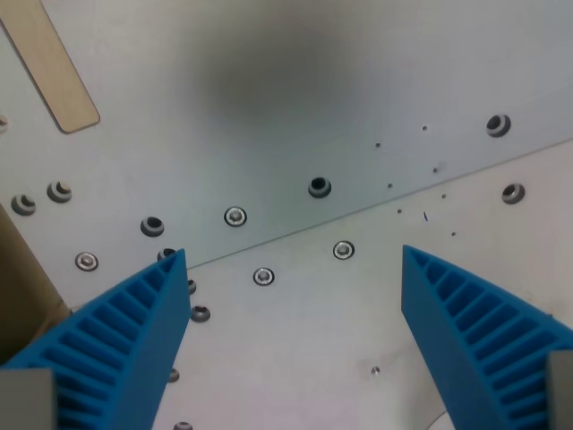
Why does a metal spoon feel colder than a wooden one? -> Metal conducts heat away from your hand faster than wood does.
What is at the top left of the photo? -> A flat tan strip
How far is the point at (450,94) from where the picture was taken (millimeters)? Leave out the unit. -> 398
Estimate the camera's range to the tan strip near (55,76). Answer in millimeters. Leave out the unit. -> 378
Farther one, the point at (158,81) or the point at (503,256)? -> point at (503,256)
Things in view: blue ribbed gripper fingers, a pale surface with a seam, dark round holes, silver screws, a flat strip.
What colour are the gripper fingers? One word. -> Blue
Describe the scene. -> Two blue ribbed gripper fingers reach in over a pale grey surface crossed by a diagonal seam. The surface is dotted with dark round holes and silver screw-like fittings. A flat tan strip lies at the upper left, and something brown is at the left edge.
